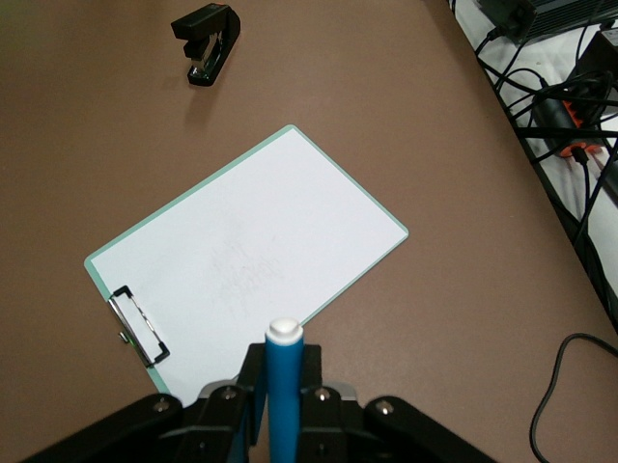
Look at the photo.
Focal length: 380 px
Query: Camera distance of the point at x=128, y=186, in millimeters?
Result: approximately 473 mm
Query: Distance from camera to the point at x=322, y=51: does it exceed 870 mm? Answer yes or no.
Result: no
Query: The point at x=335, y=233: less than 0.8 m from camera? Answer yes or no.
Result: yes
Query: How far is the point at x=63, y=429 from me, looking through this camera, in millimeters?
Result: approximately 351 mm
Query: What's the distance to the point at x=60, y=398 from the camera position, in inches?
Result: approximately 14.3 in
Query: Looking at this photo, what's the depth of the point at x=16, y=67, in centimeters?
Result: approximately 58.1 cm
